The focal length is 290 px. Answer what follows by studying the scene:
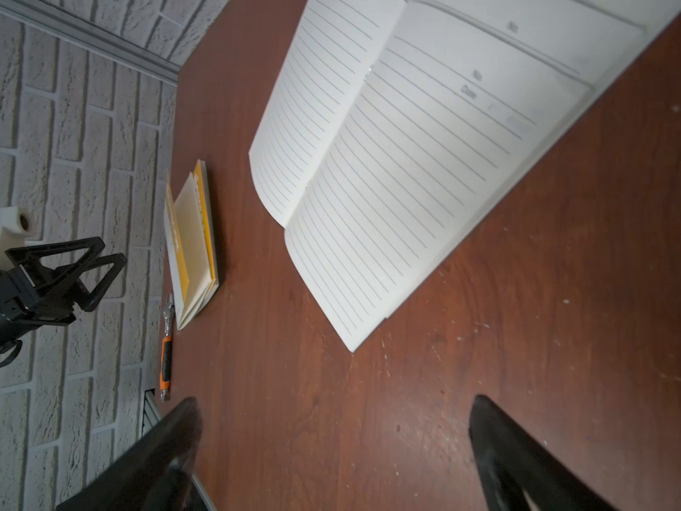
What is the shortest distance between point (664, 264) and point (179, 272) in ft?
1.669

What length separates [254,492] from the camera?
31.8 centimetres

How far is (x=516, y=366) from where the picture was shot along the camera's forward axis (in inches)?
5.69

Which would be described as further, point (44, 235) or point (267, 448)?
point (44, 235)

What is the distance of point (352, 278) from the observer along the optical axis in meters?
0.224

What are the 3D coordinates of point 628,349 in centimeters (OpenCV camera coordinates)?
(11.7, 3.6, 11.7)

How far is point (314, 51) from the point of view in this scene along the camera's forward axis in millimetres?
263

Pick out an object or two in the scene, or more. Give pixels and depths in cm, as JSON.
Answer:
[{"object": "notebook", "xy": [407, 177], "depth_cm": 19.1}]

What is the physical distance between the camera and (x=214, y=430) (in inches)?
15.78

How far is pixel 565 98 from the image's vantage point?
0.133 metres

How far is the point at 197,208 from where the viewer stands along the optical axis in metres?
0.435

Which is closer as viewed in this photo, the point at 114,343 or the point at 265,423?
the point at 265,423

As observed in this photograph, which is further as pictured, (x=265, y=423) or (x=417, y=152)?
(x=265, y=423)

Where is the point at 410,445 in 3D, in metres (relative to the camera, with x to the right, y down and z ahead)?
(0.045, 0.114, 0.185)

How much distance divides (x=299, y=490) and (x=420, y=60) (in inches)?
13.38

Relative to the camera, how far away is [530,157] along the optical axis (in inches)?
5.59

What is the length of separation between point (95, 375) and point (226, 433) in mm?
443

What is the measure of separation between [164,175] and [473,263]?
29.72 inches
